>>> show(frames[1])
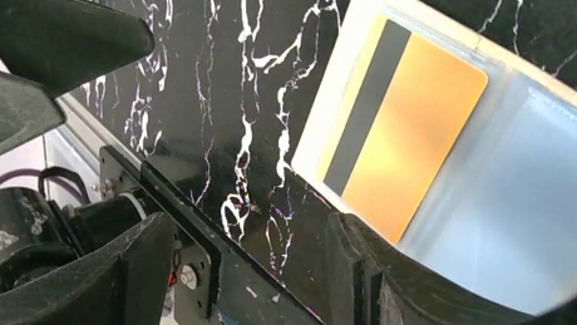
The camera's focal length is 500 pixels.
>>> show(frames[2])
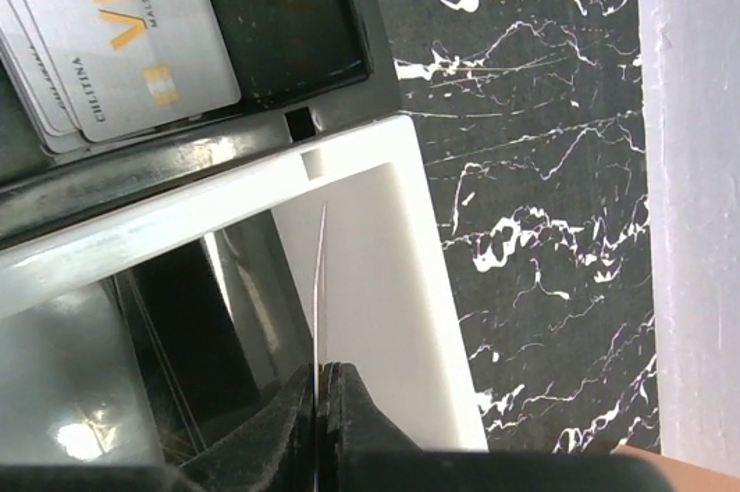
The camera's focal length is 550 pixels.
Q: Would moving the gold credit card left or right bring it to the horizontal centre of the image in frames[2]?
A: Right.
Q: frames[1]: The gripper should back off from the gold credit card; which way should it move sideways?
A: Left.
